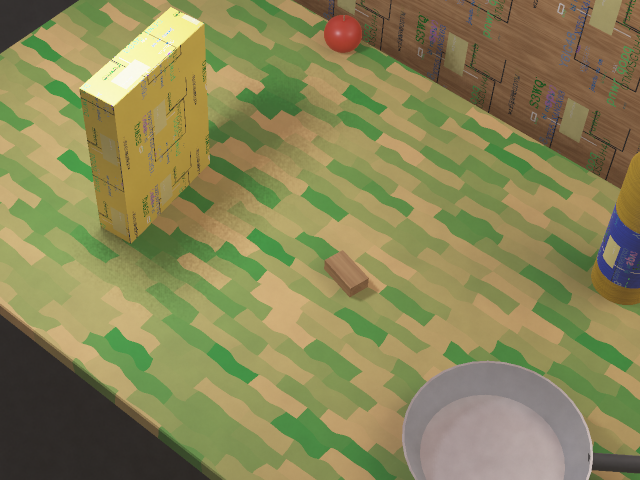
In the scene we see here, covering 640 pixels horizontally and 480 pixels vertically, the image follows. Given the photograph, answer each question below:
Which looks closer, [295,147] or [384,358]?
[384,358]

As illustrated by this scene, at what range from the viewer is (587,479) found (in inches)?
59.77

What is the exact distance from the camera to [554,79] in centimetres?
217.8

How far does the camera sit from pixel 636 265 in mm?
1671

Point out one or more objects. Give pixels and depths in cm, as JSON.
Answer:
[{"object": "block", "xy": [346, 273], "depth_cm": 173.0}]

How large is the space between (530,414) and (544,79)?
0.781 meters

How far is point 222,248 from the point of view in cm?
177.5

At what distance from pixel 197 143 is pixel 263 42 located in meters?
0.316

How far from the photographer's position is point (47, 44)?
202.3 centimetres

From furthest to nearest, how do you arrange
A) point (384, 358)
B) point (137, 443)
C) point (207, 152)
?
point (137, 443), point (207, 152), point (384, 358)

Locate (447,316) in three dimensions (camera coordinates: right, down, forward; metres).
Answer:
(0.178, 0.107, 1.717)

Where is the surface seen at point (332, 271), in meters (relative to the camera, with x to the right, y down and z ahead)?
(0.018, 0.044, 1.739)

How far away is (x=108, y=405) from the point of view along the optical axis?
8.346ft

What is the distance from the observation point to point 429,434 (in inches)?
62.80

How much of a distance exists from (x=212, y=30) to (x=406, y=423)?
82.1 centimetres

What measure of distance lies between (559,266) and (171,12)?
65.7 cm

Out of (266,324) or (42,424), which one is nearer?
(266,324)

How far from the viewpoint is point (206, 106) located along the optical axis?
5.830ft
